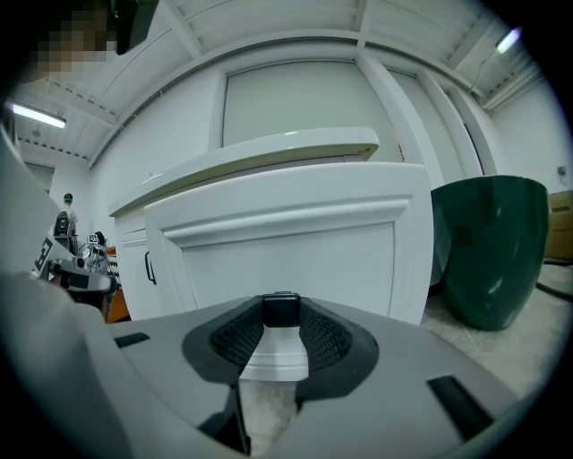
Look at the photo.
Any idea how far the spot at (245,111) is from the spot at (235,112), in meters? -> 0.112
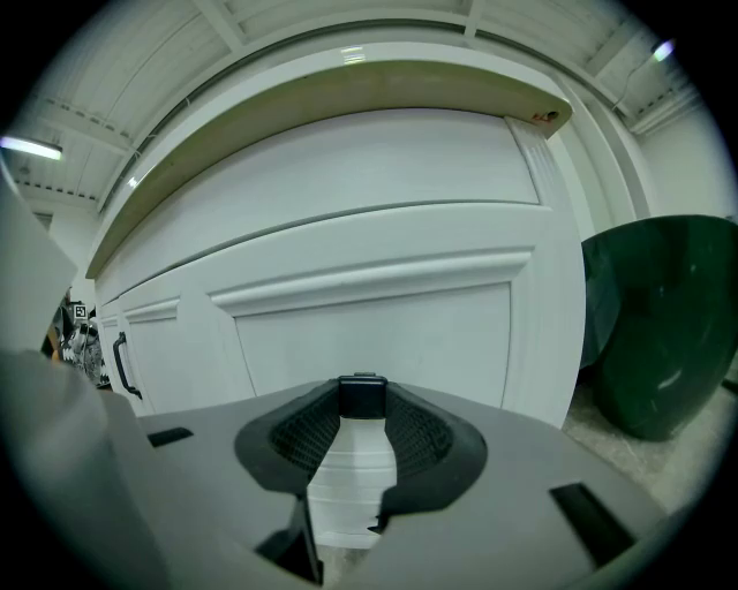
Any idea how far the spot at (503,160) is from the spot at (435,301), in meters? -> 0.141
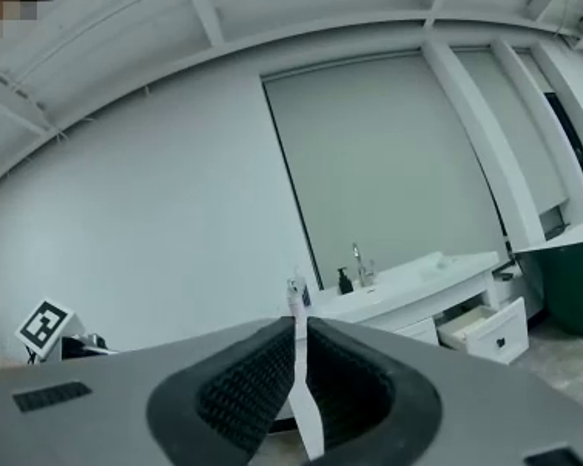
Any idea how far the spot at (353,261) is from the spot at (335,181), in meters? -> 0.572
